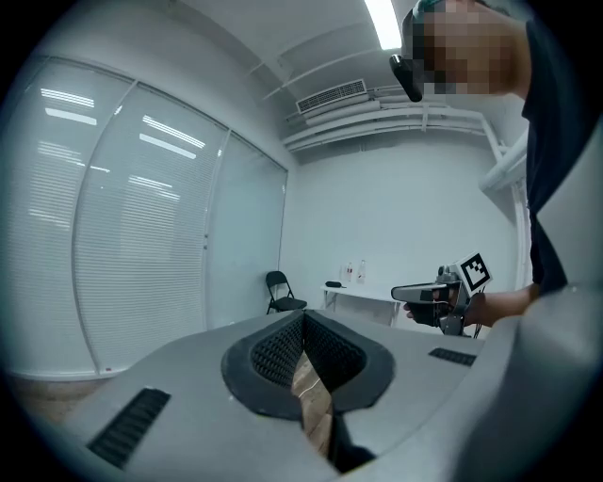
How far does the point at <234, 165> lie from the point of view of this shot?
54 inches.
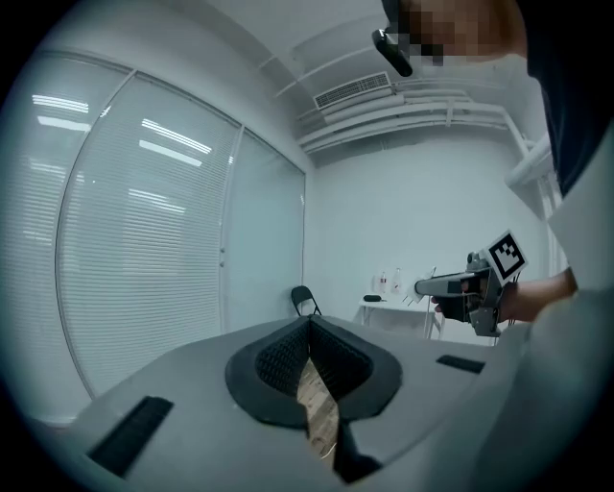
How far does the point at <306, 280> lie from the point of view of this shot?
77 inches.
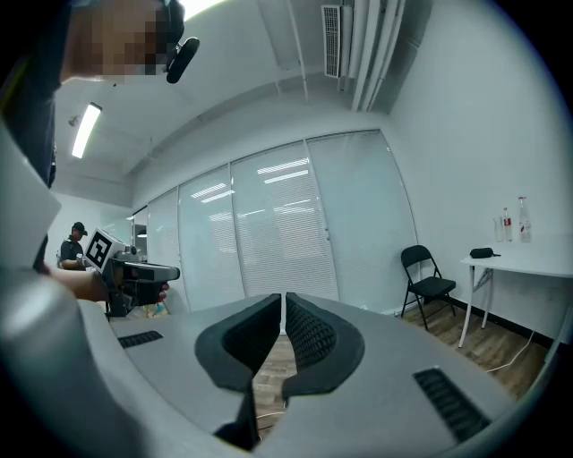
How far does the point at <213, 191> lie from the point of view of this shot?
71 inches.
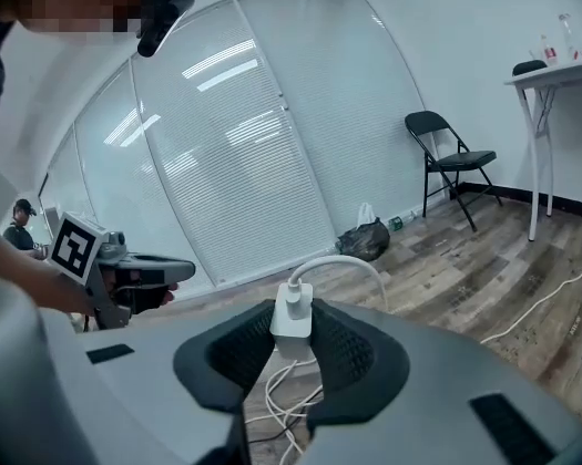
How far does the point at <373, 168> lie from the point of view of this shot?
44 inches.
